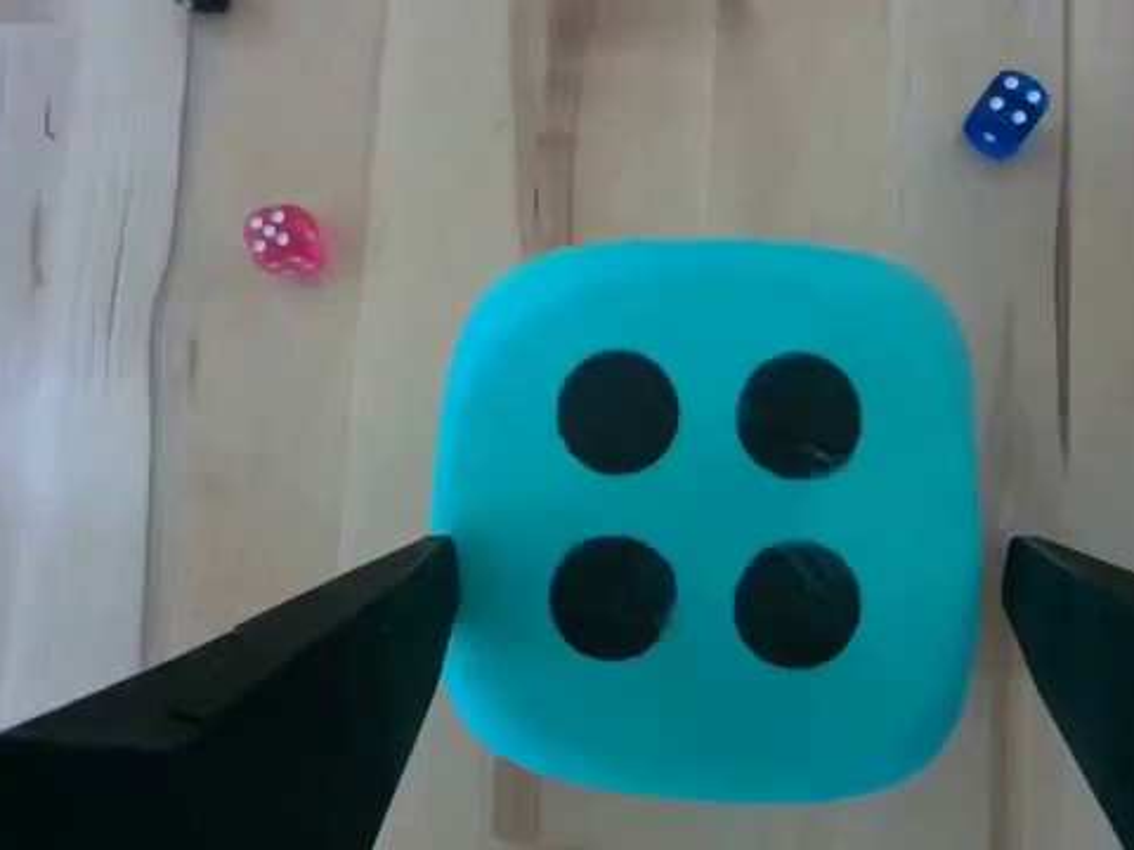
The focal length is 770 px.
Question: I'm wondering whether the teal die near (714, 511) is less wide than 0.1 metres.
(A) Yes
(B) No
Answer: A

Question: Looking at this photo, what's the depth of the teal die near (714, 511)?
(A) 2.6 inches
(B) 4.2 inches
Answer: B

